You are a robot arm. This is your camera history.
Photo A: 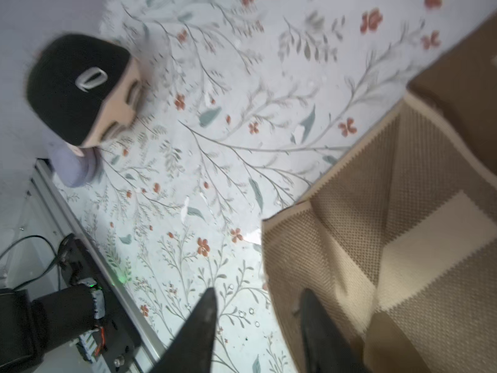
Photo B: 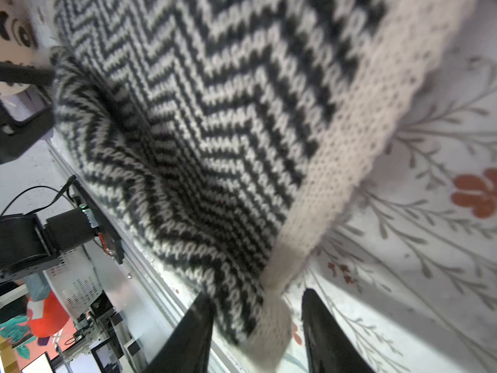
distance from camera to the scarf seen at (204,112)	84 mm
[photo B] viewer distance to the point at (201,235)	100 mm
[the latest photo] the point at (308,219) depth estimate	77 mm
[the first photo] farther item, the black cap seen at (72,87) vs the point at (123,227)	the point at (123,227)
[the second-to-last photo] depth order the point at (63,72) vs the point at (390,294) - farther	the point at (63,72)
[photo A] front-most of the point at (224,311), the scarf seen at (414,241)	the scarf seen at (414,241)
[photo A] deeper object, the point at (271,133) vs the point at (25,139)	the point at (25,139)
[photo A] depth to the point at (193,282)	244 mm
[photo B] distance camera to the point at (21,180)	568 mm
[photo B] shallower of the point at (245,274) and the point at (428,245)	the point at (428,245)
